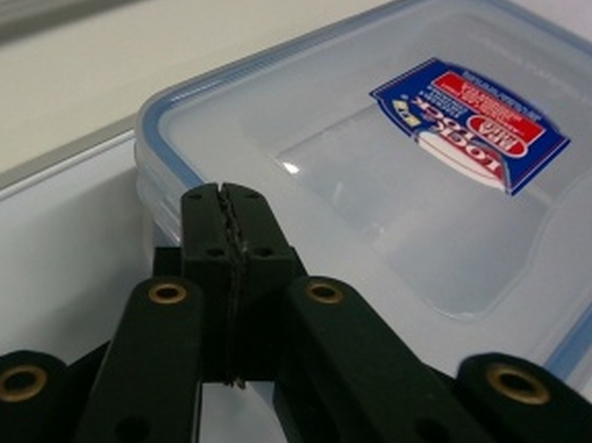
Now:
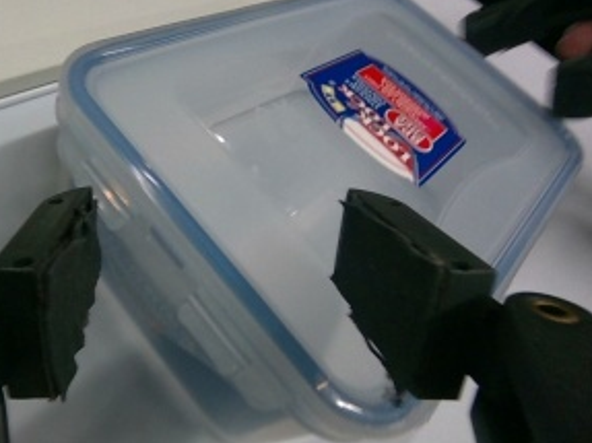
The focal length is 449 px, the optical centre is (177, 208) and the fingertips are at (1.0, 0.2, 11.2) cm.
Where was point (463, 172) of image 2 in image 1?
[570, 174]
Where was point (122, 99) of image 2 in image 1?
[193, 139]
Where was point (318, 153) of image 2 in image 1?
[393, 171]
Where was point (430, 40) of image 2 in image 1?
[521, 33]
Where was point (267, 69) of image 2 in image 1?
[333, 92]
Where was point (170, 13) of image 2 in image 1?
[244, 43]
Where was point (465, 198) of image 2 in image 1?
[572, 203]
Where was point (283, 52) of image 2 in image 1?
[350, 72]
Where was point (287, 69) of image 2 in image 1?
[355, 89]
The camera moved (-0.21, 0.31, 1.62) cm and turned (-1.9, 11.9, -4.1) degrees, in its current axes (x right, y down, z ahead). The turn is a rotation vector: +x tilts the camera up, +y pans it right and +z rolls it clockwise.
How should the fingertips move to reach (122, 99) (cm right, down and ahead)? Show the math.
In image 1: (193, 139)
Lens distortion: small
Corrected for the turn = (193, 139) rotated by (1.9, -11.9, 4.1) degrees = (104, 121)
Shift in y = 121 - 99 = 22 px
Pixels from centre = 121 - 208 = -87 px
Depth = (focal length * move down - pixels from centre * move ahead) / shift = (449 * 0.31 - (-87) * 1.62) / 22 = (139.19 - (-140.94)) / 22 = 280.13 / 22 = 12.7 cm
Right of the camera = (x - centre x) * depth / focal length = (122 - 177) * 12.7 / 449 = -1.6 cm
Down from the camera = (y - centre y) * depth / focal length = (99 - 208) * 12.7 / 449 = -3.1 cm
From the fingertips = (right, down, depth) - fingertips = (-1.6, -3.1, 12.7) - (1.0, 0.2, 11.2) = (-2.6, -3.3, 1.5) cm
Would closing now pinch that exact spot? no
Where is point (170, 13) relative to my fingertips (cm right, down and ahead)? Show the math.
In image 1: (244, 43)
Lens distortion: small
Corrected for the turn = (244, 43) rotated by (1.9, -11.9, 4.1) degrees = (163, 30)
Shift in y = 30 - 13 = 17 px
Pixels from centre = 30 - 208 = -178 px
Depth = (focal length * move down - pixels from centre * move ahead) / shift = (449 * 0.31 - (-178) * 1.62) / 17 = (139.19 - (-288.36)) / 17 = 427.55 / 17 = 25.2 cm
Right of the camera = (x - centre x) * depth / focal length = (170 - 177) * 25.2 / 449 = -0.4 cm
Down from the camera = (y - centre y) * depth / focal length = (13 - 208) * 25.2 / 449 = -10.9 cm
From the fingertips = (right, down, depth) - fingertips = (-0.4, -10.9, 25.2) - (1.0, 0.2, 11.2) = (-1.4, -11.1, 14.0) cm
Would closing now pinch that exact spot? no
